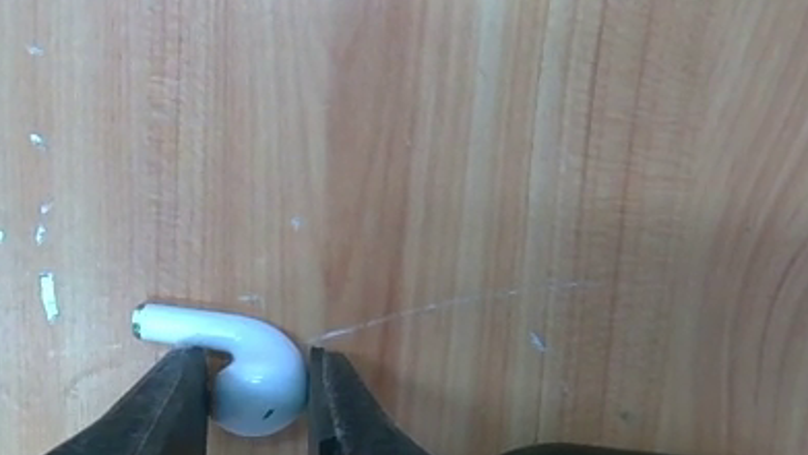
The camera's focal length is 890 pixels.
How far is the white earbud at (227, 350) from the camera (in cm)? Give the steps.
Physical span ≈ 2.7 cm
Edges: (186, 304), (291, 423)
Span in the image = √((291 − 186)² + (423 − 304)²) = 159 px
Depth = focal length × physical span ÷ span in the image = 890 × 2.7 ÷ 159 = 15.1 cm
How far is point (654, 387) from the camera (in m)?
0.148
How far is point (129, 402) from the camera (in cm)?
11.9
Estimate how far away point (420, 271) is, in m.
0.148
